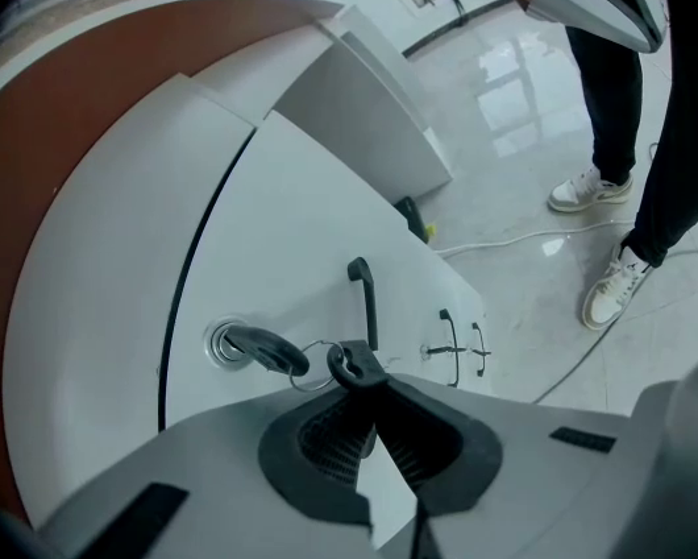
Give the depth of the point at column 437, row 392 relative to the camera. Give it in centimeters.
7.7 cm
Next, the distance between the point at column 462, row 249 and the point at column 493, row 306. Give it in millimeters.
245 mm
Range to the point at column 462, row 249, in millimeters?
656 mm
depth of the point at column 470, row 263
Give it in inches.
24.2 in
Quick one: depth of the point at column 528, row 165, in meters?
0.497 m
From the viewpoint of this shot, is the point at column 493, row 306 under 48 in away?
yes
